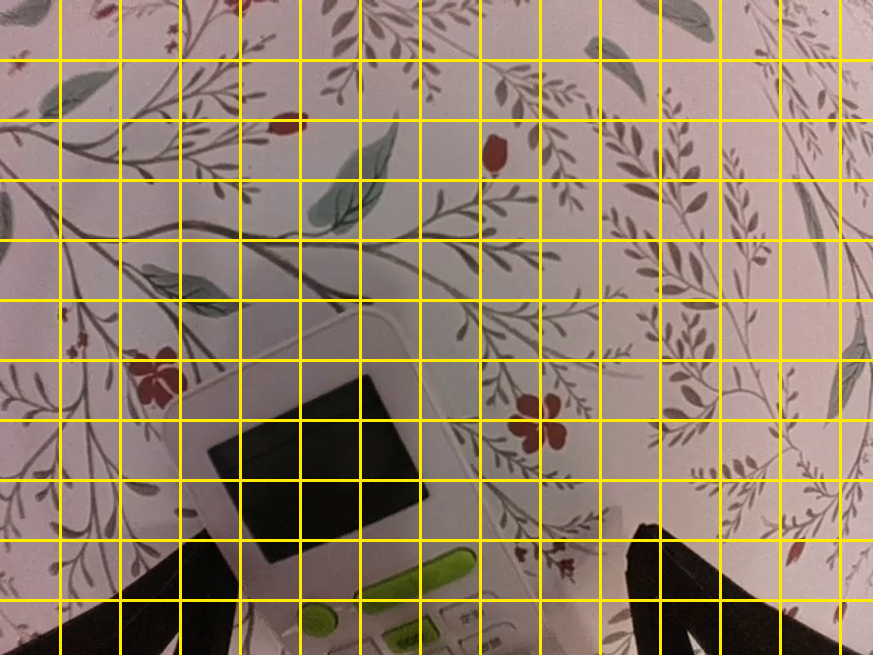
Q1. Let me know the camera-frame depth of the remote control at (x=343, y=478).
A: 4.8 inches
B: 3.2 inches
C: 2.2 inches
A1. B

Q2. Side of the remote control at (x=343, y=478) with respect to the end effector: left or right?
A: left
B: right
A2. A

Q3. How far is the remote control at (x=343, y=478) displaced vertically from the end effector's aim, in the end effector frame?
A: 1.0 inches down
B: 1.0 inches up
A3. B

